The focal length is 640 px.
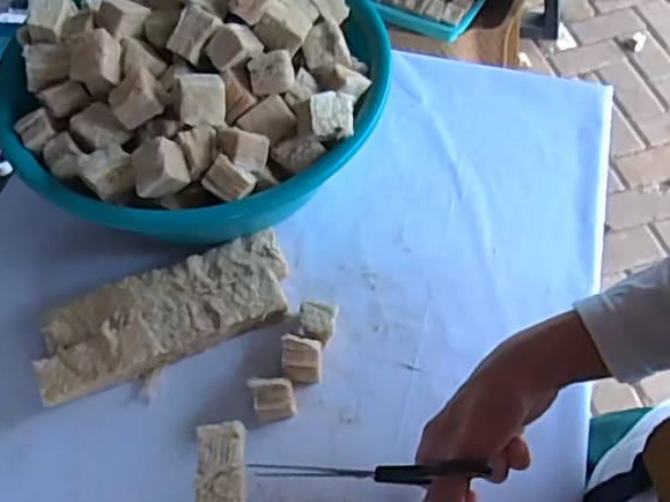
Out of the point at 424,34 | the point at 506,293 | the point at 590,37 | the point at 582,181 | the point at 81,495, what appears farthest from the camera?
the point at 590,37

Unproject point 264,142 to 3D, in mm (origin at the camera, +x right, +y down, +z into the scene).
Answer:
(-57, -87, 514)

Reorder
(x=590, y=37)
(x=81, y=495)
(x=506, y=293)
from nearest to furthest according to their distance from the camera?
1. (x=81, y=495)
2. (x=506, y=293)
3. (x=590, y=37)

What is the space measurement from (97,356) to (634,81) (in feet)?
5.54

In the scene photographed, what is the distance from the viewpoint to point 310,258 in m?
0.61

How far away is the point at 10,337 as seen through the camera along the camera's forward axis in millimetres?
573

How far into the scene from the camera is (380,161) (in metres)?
0.67

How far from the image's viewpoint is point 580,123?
700 mm

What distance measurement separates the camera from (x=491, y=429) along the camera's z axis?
0.41 meters

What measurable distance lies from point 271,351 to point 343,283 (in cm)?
9.2

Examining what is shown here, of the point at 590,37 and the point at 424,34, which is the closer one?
the point at 424,34

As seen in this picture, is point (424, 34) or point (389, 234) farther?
point (424, 34)

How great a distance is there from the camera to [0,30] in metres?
1.30

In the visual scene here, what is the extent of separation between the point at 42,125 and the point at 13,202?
144mm

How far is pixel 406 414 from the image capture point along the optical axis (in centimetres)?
53.6

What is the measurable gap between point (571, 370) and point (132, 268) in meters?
0.39

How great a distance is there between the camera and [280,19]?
54.3cm

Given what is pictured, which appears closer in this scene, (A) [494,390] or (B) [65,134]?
(A) [494,390]

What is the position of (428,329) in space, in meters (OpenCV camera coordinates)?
(0.083, 0.069, 0.578)

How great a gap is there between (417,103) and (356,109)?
17.3cm

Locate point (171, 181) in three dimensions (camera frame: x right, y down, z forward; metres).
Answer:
(-0.126, -0.054, 0.494)

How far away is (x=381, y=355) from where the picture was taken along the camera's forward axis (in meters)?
0.57

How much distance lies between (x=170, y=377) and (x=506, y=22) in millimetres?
1100
